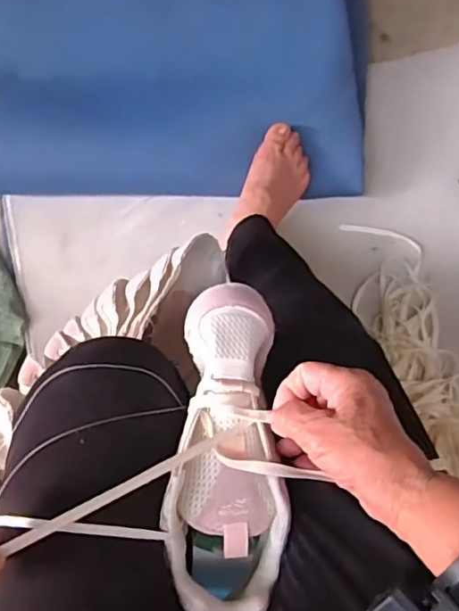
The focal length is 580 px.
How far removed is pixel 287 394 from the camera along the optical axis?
0.39 meters

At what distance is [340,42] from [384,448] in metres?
0.67

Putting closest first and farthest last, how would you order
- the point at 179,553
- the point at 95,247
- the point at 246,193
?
the point at 179,553 < the point at 246,193 < the point at 95,247

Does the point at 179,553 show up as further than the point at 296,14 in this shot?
No

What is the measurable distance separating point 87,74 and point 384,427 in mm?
720

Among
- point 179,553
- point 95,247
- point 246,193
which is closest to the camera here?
point 179,553

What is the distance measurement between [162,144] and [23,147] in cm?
19.0

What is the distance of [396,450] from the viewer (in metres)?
0.32

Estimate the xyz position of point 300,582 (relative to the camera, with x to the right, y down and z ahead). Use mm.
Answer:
(46, 178, 364)

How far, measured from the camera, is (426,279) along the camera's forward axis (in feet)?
2.65

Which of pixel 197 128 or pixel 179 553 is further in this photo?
pixel 197 128

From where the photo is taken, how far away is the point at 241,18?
33.46 inches

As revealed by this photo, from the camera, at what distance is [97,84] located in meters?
0.85

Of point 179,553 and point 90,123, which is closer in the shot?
point 179,553

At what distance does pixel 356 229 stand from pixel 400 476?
58.5 cm

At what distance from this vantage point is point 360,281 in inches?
31.83

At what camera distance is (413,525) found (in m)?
0.30

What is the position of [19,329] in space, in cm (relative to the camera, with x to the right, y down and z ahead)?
(-28.8, 3.4, 79.8)

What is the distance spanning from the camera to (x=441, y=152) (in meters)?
0.86

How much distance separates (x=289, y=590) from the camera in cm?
36.7

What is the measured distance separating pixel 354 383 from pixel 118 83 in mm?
662

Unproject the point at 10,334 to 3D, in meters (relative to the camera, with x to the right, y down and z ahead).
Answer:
(-0.303, 0.041, 0.805)

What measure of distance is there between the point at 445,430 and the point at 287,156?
1.329ft
